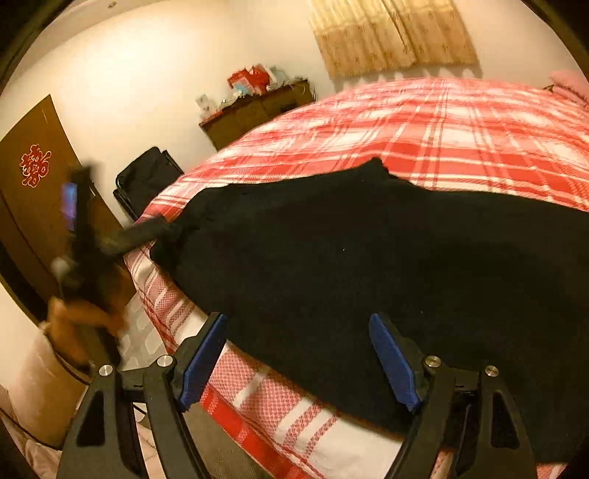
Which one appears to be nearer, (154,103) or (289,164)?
(289,164)

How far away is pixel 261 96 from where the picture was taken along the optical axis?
1.740 m

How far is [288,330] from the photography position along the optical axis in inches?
4.97

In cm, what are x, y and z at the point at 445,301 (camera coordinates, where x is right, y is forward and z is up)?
(7.4, 9.2, -2.4)

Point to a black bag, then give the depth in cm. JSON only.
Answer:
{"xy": [147, 181], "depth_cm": 155.1}

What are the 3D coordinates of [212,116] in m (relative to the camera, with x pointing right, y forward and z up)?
(-0.778, 1.730, 1.280)

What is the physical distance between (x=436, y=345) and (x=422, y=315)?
1.7 cm

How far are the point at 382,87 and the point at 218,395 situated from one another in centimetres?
118.0

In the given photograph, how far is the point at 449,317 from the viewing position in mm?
87

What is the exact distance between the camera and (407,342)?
0.078 m

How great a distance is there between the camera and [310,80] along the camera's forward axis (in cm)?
205.9

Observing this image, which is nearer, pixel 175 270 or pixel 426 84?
pixel 175 270

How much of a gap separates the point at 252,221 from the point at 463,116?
1.266 feet

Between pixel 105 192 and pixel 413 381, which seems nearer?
pixel 413 381

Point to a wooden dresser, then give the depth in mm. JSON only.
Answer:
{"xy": [257, 110], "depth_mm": 1734}

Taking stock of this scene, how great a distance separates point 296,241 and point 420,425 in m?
0.143

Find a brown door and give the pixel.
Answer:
(33, 206)

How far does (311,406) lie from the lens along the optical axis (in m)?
0.101

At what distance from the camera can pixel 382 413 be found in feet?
0.256

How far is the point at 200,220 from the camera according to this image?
0.252 metres
